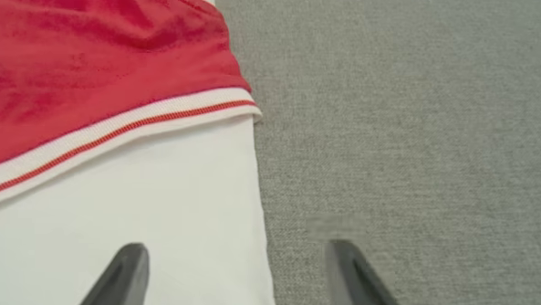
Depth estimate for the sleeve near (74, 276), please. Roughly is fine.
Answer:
It's about 13 cm away.
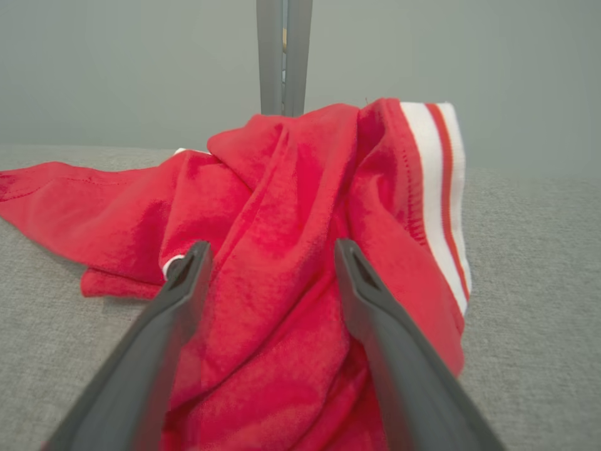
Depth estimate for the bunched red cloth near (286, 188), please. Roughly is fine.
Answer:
It's about 13 cm away.
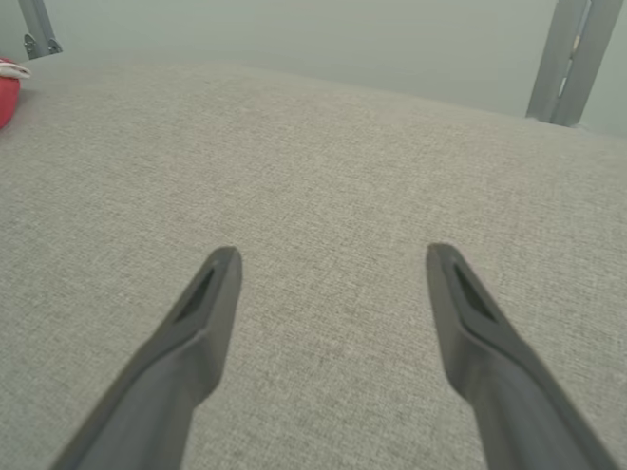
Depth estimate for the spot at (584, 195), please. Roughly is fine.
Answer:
It's about 28 cm away.
